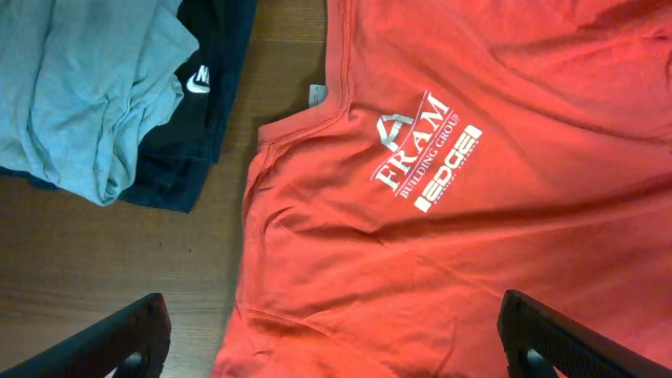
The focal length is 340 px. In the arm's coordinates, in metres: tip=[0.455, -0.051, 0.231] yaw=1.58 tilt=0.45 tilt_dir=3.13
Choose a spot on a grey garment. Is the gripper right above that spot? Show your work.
Grey garment: at (95, 53)
Going straight down, the gripper lands at: (332, 223)
Offset right in the image ≈ -0.172 m
Offset up in the image ≈ 0.131 m
Image right, in the arm's axes = (cos(yaw), sin(yaw)) = (cos(1.58), sin(1.58)) = (-0.009, 1.000)
Image up, in the arm's axes = (-sin(yaw), cos(yaw)) = (-1.000, -0.009)
Move = offset right * image right + offset up * image up = -0.172 * (-0.009, 1.000) + 0.131 * (-1.000, -0.009) = (-0.129, -0.173) m
Goal = tip + move = (0.455, -0.051) + (-0.129, -0.173) = (0.326, -0.224) m
Distance to move = sqrt((-0.129)^2 + (-0.173)^2) = 0.216 m
Lined up (within 0.02 m)? 0.216 >= 0.02, so no
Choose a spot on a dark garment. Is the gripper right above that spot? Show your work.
Dark garment: at (181, 145)
Going straight down, the gripper lands at: (332, 223)
Offset right in the image ≈ -0.132 m
Offset up in the image ≈ 0.071 m
Image right, in the arm's axes = (cos(yaw), sin(yaw)) = (cos(1.58), sin(1.58)) = (-0.009, 1.000)
Image up, in the arm's axes = (-sin(yaw), cos(yaw)) = (-1.000, -0.009)
Move = offset right * image right + offset up * image up = -0.132 * (-0.009, 1.000) + 0.071 * (-1.000, -0.009) = (-0.070, -0.133) m
Goal = tip + move = (0.455, -0.051) + (-0.070, -0.133) = (0.385, -0.184) m
Distance to move = sqrt((-0.070)^2 + (-0.133)^2) = 0.150 m
Lined up (within 0.02 m)? 0.150 >= 0.02, so no
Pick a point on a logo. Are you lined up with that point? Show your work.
Logo: at (200, 80)
Going straight down, the gripper lands at: (332, 223)
Offset right in the image ≈ -0.113 m
Offset up in the image ≈ 0.124 m
Image right, in the arm's axes = (cos(yaw), sin(yaw)) = (cos(1.58), sin(1.58)) = (-0.009, 1.000)
Image up, in the arm's axes = (-sin(yaw), cos(yaw)) = (-1.000, -0.009)
Move = offset right * image right + offset up * image up = -0.113 * (-0.009, 1.000) + 0.124 * (-1.000, -0.009) = (-0.123, -0.114) m
Goal = tip + move = (0.455, -0.051) + (-0.123, -0.114) = (0.332, -0.165) m
Distance to move = sqrt((-0.123)^2 + (-0.114)^2) = 0.168 m
Lined up (within 0.02 m)? 0.168 >= 0.02, so no
